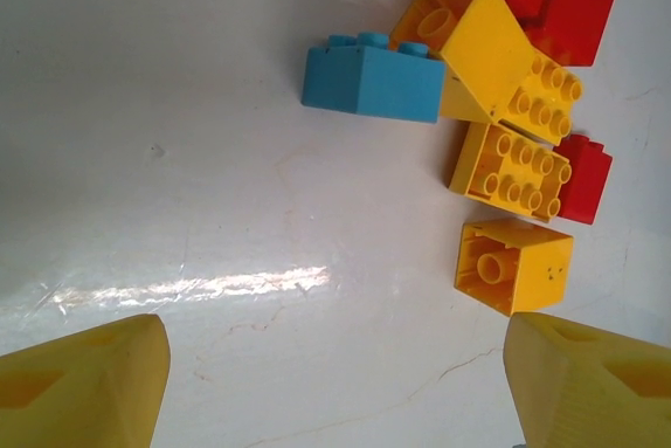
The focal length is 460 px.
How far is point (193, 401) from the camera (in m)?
0.15
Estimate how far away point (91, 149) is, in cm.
12.3
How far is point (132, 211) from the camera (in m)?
0.13
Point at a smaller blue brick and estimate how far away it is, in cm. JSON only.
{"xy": [357, 76], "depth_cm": 12.8}
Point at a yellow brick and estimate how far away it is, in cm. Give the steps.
Position in the image: (512, 266)
Endpoints: (459, 258), (567, 276)
Span in pixels = √((567 − 459)² + (276 − 258)²) = 109 px
Physical span ≈ 4.8 cm
Distance = focal length × physical span / span in pixels = 460 × 4.8 / 109 = 20.3 cm
